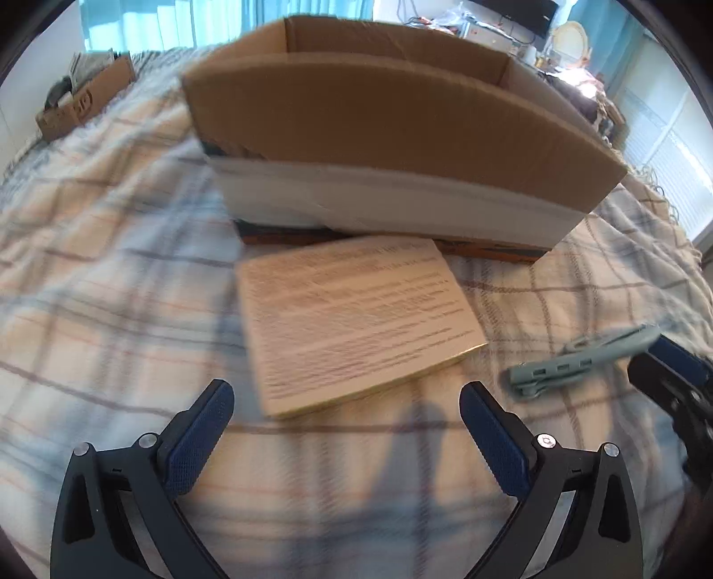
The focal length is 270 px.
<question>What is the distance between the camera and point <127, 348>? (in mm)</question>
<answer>About 113 millimetres</answer>
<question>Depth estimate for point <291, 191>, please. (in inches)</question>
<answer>About 4.2 inches</answer>
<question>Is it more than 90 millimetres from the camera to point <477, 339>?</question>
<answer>Yes</answer>
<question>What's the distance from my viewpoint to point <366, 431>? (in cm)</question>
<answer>About 11.2 centimetres</answer>
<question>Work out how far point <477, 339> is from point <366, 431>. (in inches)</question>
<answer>About 2.5 inches</answer>
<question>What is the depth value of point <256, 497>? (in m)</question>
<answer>About 0.087 metres</answer>
